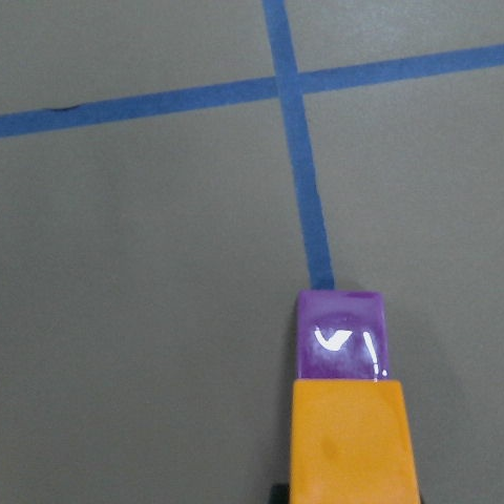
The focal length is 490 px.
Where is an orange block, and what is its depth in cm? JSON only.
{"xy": [352, 457], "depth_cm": 13.5}
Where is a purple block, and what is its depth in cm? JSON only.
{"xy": [342, 343], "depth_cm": 17.3}
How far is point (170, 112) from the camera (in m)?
0.209
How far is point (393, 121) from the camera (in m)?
0.212
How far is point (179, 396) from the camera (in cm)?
19.1
